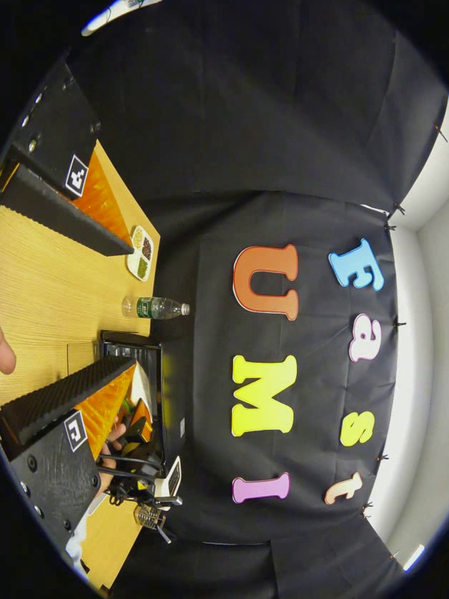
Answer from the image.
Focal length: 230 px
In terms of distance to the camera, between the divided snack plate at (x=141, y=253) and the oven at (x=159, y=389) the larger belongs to the divided snack plate.
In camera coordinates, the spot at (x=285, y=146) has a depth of 61 cm.
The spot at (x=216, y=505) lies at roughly 68 cm from the camera.
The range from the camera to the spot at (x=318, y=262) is 85 cm.
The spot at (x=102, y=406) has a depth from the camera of 9 cm.
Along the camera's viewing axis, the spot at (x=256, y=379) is 80 cm out.
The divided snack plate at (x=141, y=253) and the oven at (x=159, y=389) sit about 41 cm from each other.
